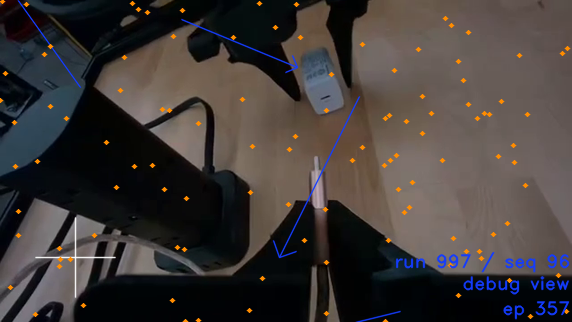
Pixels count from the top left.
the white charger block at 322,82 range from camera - 0.244 meters
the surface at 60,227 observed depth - 0.356 meters
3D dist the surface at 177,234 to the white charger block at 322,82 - 0.164 meters
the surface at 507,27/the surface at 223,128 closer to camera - the surface at 507,27
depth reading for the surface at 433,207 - 0.191 meters
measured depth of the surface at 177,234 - 0.202 meters
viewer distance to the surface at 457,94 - 0.226 meters
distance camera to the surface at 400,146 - 0.224 meters
